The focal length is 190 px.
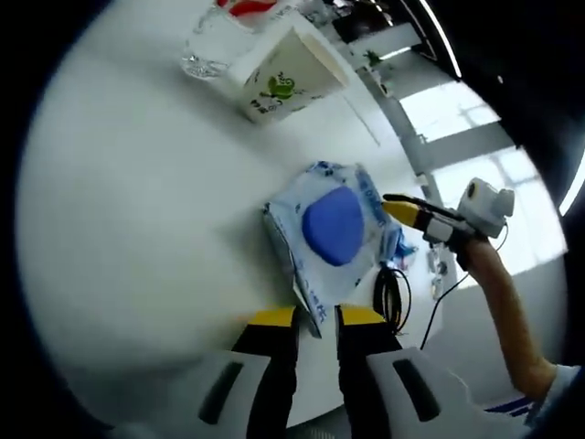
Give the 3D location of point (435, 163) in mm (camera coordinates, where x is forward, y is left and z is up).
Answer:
(2402, -1882, 927)

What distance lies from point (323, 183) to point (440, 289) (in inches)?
41.53

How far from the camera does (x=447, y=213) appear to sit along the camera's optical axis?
0.783ft

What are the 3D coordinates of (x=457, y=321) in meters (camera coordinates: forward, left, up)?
(1.464, -1.591, -1.059)

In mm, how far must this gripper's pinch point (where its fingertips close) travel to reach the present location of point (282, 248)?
38

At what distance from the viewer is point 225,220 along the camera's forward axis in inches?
4.43

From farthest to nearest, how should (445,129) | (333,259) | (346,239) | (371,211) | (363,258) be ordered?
(445,129) > (371,211) > (363,258) > (346,239) > (333,259)

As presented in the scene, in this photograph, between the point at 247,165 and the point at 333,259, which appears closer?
the point at 247,165

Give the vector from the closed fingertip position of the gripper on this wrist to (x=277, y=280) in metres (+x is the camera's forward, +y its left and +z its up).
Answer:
(0.008, 0.022, 0.011)

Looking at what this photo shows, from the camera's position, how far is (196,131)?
10.5cm

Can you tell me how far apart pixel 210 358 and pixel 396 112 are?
2613 millimetres

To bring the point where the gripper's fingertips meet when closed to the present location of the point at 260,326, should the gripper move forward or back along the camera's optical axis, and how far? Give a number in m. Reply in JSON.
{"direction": "back", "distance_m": 0.037}

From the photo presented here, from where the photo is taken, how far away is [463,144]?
6.969ft

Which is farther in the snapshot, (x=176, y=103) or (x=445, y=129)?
(x=445, y=129)

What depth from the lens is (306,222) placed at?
15.9 centimetres

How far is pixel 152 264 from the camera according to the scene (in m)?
0.071

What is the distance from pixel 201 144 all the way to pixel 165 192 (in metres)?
0.044

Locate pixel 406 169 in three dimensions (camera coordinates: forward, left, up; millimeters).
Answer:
(901, -495, 286)

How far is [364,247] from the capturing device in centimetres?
22.9

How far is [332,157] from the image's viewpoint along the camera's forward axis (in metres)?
0.247

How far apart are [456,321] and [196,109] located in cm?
244.0

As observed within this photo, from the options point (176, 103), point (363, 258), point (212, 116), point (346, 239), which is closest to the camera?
point (176, 103)

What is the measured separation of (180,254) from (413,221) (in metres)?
0.260

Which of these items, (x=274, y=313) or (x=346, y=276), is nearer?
(x=274, y=313)

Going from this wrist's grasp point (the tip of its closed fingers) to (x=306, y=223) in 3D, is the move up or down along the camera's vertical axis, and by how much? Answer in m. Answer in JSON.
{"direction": "up", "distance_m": 0.051}

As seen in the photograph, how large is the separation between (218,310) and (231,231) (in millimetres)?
49

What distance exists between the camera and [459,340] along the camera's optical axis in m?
1.346
